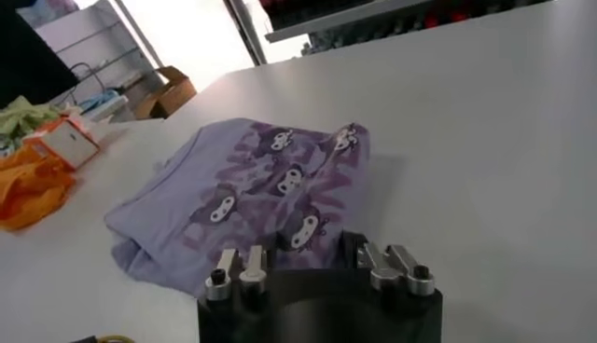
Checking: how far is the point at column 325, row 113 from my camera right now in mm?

391

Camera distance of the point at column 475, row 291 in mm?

168

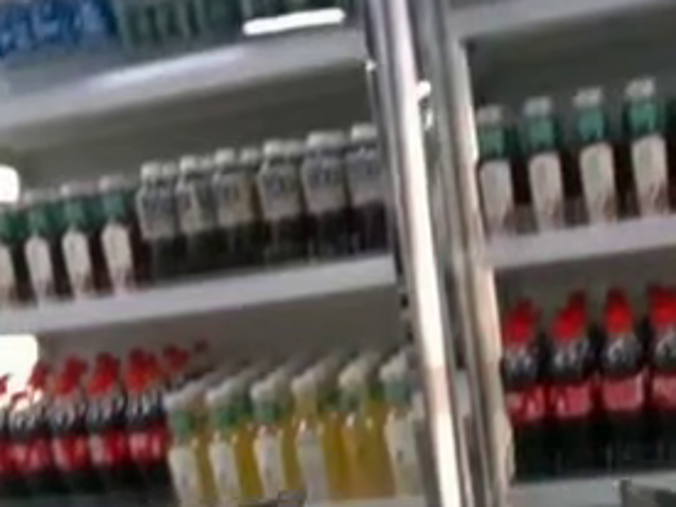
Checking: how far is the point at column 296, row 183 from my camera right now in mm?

1283

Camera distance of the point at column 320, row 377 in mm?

1277

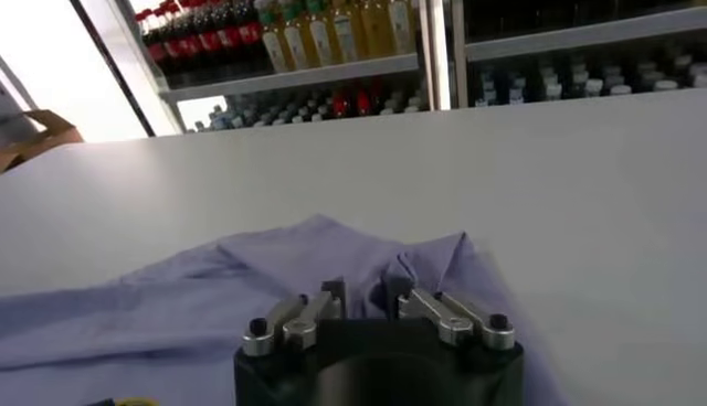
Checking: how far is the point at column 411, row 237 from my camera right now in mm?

265

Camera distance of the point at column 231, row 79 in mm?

1110

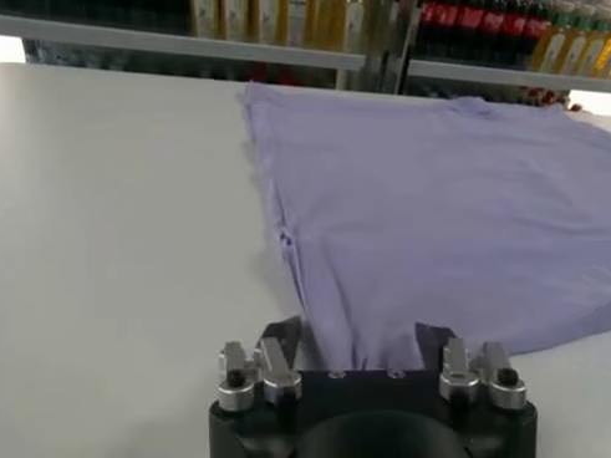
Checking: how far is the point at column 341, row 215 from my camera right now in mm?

316

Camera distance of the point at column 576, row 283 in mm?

292

